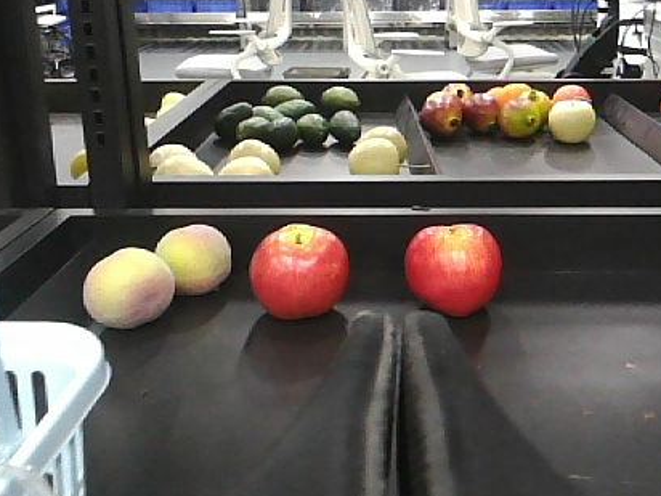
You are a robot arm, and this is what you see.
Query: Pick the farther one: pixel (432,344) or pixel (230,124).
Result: My answer is pixel (230,124).
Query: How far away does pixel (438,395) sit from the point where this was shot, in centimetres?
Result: The camera is 9.2 cm from pixel (438,395).
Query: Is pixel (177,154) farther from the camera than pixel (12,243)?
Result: Yes.
